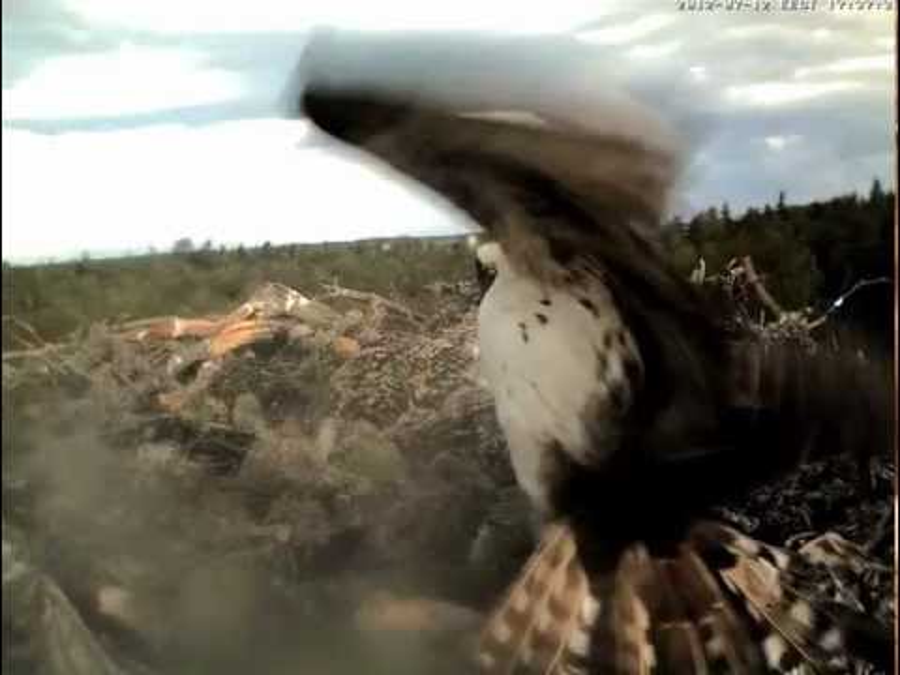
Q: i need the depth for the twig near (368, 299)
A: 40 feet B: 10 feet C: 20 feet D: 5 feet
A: B
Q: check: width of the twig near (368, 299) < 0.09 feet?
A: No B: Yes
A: B
